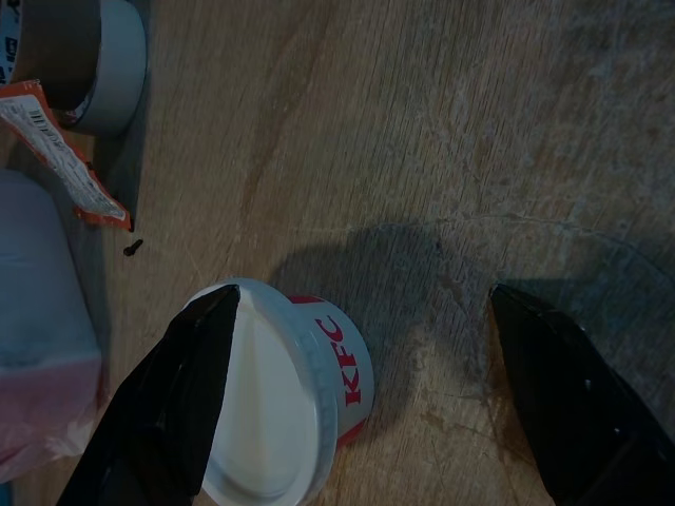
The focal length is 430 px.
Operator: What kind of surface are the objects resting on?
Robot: They are on a scratched, worn brown wooden surface.
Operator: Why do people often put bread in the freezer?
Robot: Freezing bread slows staling and mould, so it keeps for longer.
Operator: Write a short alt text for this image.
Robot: A gripper reaches toward a white-lidded fast-food tub in dim light.
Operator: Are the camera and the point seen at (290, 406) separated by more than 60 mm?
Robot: yes
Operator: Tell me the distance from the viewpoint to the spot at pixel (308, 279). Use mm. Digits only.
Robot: 149
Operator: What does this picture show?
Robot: A lidded KFC tub lies between two dark gripper fingers on a worn wooden surface, with rolls of tape, an orange-and-white packet and a pale pinkish item along the left side.
